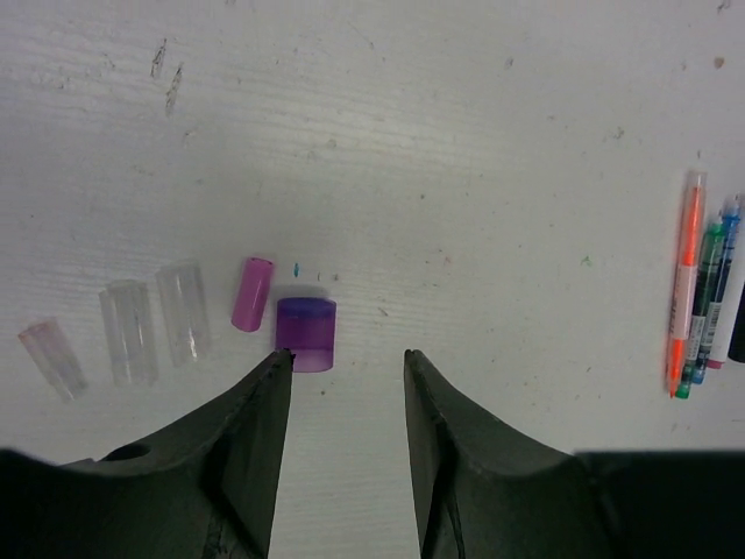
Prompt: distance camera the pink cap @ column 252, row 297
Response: Roughly 7.6 inches.

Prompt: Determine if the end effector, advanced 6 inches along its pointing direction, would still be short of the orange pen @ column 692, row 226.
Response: No.

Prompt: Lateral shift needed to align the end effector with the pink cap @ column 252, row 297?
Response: Left by 1.8 inches.

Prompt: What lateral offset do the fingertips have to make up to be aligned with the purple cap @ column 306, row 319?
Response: Left by 0.9 inches.

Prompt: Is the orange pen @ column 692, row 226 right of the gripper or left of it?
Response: Right.

